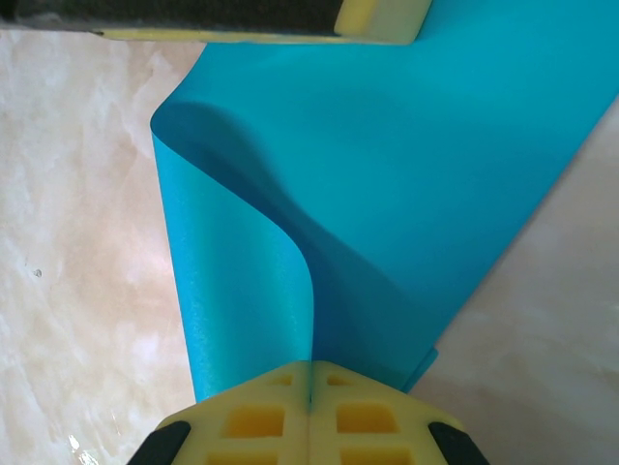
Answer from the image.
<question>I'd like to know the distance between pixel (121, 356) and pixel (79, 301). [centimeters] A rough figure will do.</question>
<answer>approx 3 cm</answer>
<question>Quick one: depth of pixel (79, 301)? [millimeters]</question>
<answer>142 mm, roughly.</answer>
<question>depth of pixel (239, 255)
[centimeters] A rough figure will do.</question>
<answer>Depth: 10 cm.</answer>
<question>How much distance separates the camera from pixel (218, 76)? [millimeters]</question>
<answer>Somewhere near 105 mm.</answer>
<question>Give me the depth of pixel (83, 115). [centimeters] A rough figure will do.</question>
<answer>Roughly 14 cm.</answer>
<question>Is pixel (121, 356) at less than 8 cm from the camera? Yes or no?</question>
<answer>No.</answer>
